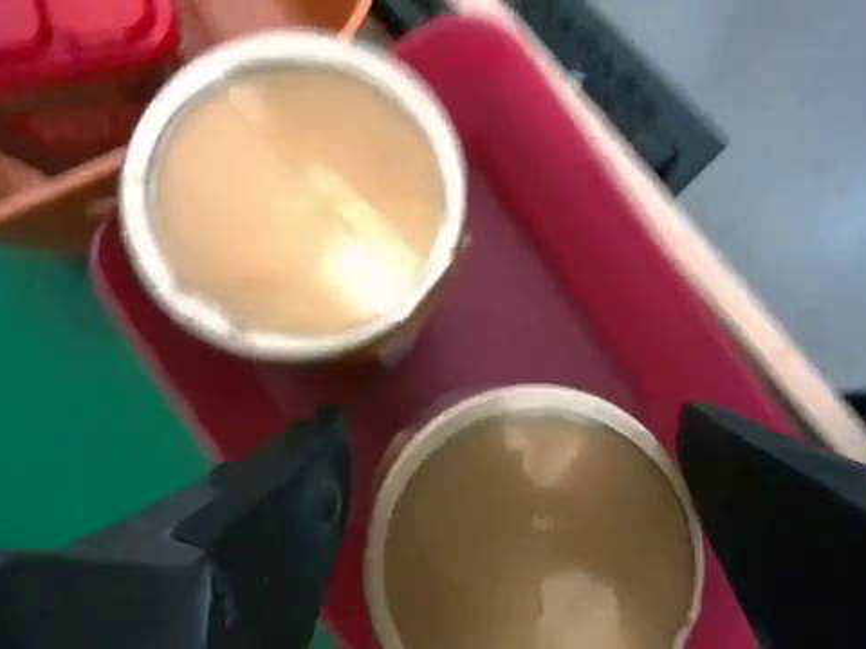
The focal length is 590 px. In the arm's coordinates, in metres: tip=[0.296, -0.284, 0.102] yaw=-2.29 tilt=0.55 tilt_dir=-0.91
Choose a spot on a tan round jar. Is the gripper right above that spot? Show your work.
Tan round jar: pixel (534, 523)
Going straight down, the gripper lands at: (525, 428)
Gap right in the image ≈ -0.001 m
Gap up in the image ≈ -0.016 m
Image right, in the arm's axes = (cos(yaw), sin(yaw)) = (cos(-2.29), sin(-2.29)) = (-0.659, -0.752)
Image up, in the arm's axes = (-sin(yaw), cos(yaw)) = (0.752, -0.659)
Move = gap right × image right + gap up × image up = -0.001 × (-0.659, -0.752) + (-0.016) × (0.752, -0.659) = (-0.011, 0.011) m
Goal = tip + move = (0.296, -0.284) + (-0.011, 0.011) = (0.285, -0.273) m
Length of the move = √((-0.011)² + 0.011²) = 0.016 m
Lined up (within 0.02 m)? 0.016 < 0.02, so yes
